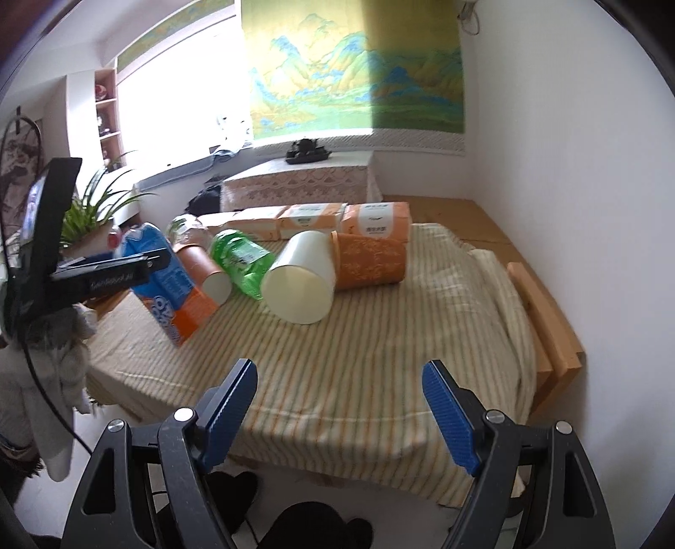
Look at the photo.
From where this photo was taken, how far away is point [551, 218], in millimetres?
around 714 millimetres
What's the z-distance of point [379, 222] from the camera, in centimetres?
around 40 centimetres
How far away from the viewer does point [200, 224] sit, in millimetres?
around 387 millimetres
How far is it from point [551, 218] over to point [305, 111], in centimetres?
around 157 centimetres
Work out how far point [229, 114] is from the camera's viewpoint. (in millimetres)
around 1631 millimetres
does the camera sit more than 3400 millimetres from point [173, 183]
no
